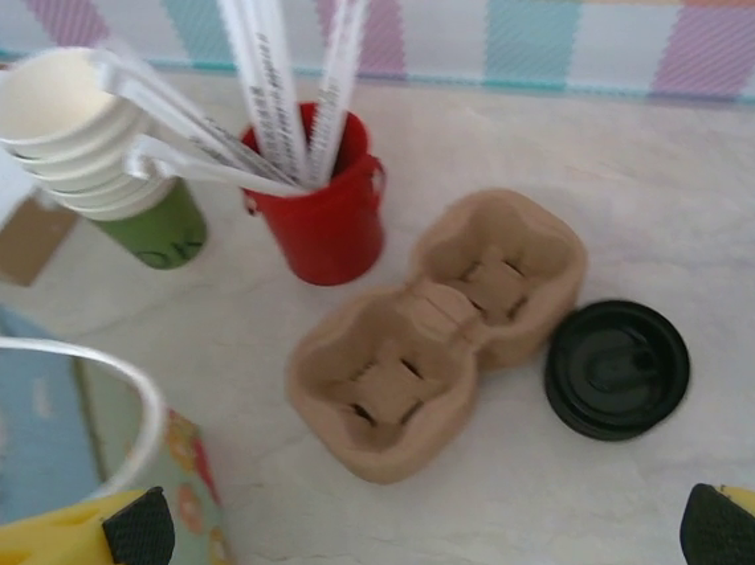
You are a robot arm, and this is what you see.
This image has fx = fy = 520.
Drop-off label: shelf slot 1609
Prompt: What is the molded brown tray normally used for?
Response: Carrying drink cups

Prompt: Hey, how wide's the thing at x=615, y=368?
Response: 9.0 cm

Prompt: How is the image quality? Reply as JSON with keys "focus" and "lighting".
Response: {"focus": "soft, slightly blurry", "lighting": "dim, diffuse"}

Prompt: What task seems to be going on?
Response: Handling takeout drink supplies

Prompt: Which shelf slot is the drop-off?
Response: Slot 1609

